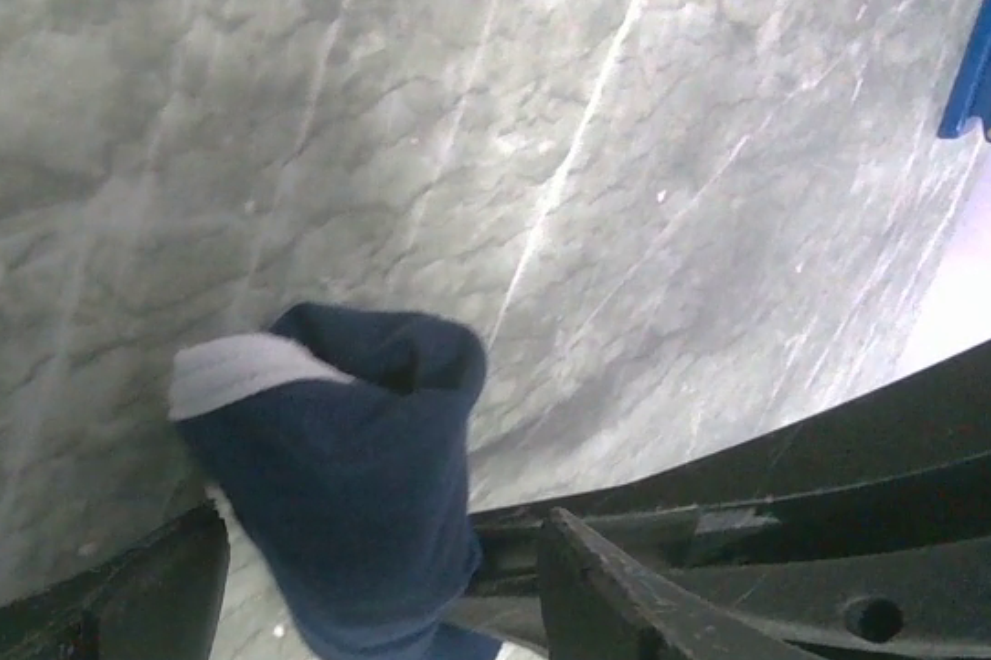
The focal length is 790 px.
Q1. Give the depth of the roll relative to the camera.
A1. The scene depth at the roll is 130 mm.

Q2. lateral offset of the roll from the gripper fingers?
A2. Laterally, the roll lies away from the gripper tips by 2 mm left.

